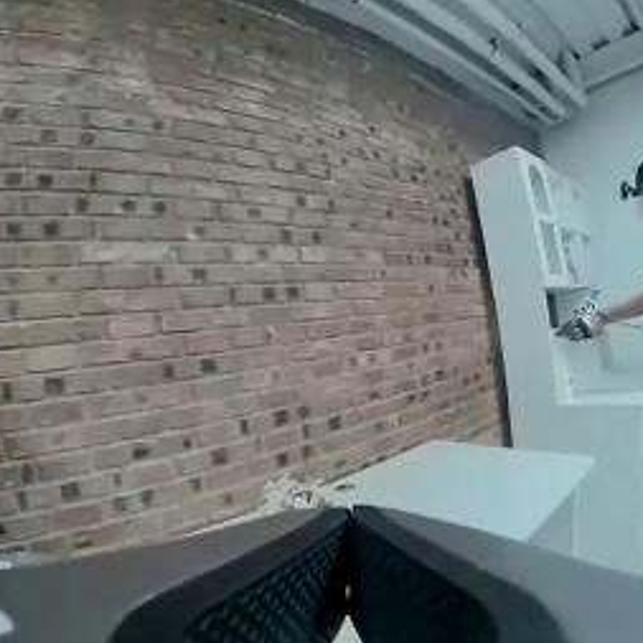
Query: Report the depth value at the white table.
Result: About 31.7in
